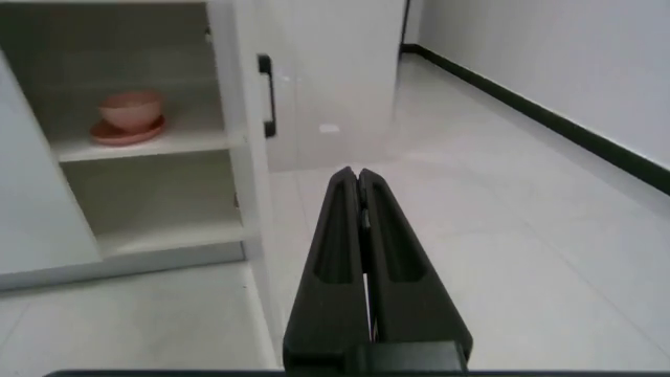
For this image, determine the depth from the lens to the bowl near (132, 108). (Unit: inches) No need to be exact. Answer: 30 inches
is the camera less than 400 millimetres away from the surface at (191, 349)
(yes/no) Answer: no
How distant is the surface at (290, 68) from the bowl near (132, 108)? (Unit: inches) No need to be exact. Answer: 24 inches
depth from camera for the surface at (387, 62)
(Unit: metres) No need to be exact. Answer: 1.31 metres
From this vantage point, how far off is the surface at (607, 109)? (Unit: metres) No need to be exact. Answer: 1.49 metres
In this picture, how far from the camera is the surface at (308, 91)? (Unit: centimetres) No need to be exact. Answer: 129 centimetres
